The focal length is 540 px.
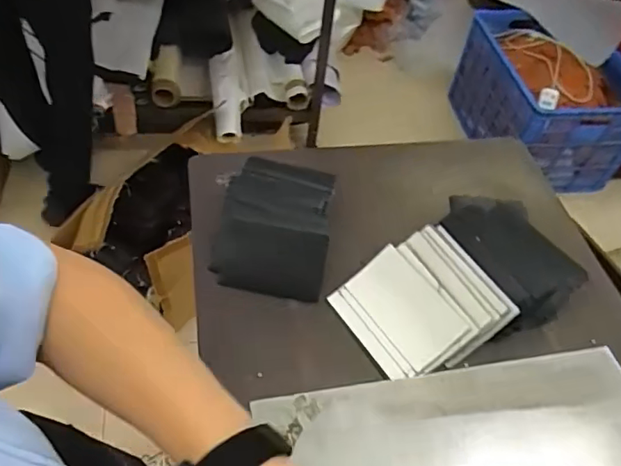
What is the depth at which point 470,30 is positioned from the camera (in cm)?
243.0

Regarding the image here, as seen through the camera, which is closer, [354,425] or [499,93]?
[354,425]

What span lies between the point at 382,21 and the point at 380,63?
19.2cm

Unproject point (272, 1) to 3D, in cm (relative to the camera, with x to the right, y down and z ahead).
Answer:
(-14.0, -83.8, 194.4)

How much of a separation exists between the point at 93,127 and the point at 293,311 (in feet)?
5.23

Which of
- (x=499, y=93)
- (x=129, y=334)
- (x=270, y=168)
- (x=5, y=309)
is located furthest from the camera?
(x=499, y=93)

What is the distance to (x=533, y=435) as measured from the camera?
0.44 meters

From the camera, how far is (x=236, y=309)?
512mm

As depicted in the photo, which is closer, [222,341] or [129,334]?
[129,334]

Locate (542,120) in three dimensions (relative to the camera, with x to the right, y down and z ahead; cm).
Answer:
(77.0, -37.5, 185.1)

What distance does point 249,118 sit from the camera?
1.92m

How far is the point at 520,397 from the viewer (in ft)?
1.49

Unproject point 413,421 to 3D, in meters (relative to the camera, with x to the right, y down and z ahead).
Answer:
(0.082, 0.150, 0.436)

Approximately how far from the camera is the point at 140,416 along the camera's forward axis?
327 millimetres

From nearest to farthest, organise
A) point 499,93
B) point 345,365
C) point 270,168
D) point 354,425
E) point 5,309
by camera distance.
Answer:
1. point 5,309
2. point 354,425
3. point 345,365
4. point 270,168
5. point 499,93

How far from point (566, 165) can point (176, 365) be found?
199.8 cm

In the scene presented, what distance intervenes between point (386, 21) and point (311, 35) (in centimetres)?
73.0

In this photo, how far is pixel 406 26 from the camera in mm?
2544

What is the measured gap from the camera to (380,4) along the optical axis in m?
2.72

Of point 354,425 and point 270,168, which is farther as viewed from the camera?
point 270,168

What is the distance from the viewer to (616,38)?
2.08 meters

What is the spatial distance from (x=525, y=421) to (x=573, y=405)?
4.3cm

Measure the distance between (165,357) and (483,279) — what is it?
300 millimetres
